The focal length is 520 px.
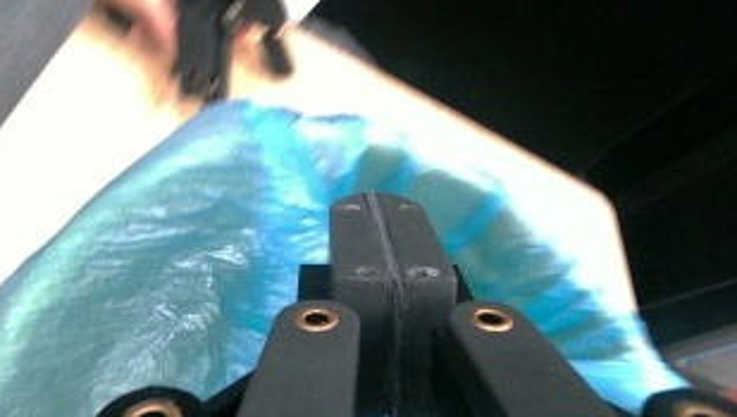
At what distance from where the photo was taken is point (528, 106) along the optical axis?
1364 millimetres

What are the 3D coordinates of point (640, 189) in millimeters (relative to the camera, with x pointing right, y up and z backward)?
(724, 52, -1441)

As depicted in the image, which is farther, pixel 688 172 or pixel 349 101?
pixel 688 172

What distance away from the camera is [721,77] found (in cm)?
127.4

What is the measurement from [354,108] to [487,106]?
37.22 inches

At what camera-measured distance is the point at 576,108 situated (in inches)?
53.42

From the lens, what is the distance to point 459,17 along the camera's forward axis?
46.43 inches

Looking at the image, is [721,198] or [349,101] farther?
[721,198]

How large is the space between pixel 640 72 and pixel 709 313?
62.4cm

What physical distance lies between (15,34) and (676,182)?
1591 millimetres

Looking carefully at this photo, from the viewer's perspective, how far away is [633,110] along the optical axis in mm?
1346

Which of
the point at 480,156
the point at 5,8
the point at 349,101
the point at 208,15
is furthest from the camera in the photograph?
the point at 5,8

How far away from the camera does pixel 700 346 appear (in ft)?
4.75

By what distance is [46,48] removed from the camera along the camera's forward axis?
3.481 feet

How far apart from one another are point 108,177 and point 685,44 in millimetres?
1267

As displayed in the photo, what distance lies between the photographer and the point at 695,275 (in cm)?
134.7

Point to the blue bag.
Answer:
(149, 279)

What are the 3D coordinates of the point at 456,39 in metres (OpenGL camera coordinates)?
(0.203, 0.395, -1.224)
